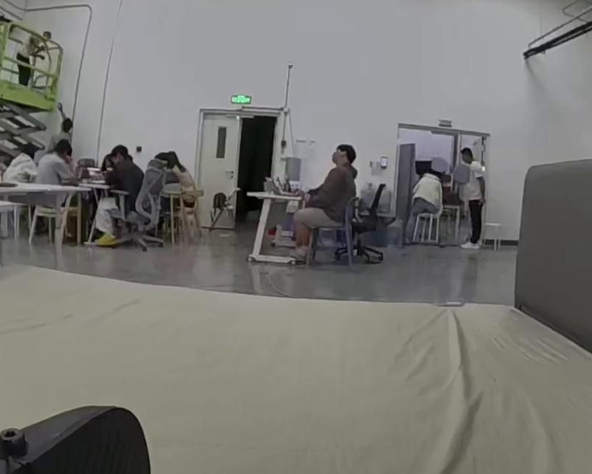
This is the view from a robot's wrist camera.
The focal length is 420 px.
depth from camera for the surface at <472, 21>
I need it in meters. 6.582 meters.
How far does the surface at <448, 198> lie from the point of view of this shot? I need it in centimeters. 689.7 centimeters.
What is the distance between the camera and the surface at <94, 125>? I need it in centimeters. 720.4 centimeters.
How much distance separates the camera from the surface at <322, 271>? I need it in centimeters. 446.6 centimeters.
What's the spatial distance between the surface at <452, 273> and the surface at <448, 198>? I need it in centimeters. 263.3 centimeters.
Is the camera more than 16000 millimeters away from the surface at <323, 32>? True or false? False.
